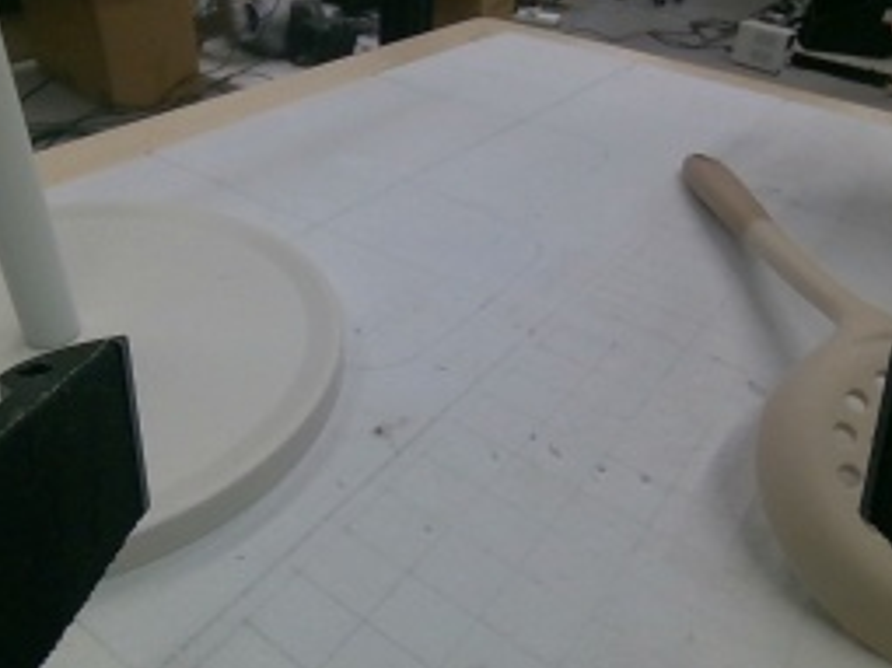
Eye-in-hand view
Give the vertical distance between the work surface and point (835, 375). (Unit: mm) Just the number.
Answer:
42
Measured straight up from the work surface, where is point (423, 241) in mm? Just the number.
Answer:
0
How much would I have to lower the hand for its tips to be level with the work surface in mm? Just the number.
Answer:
111
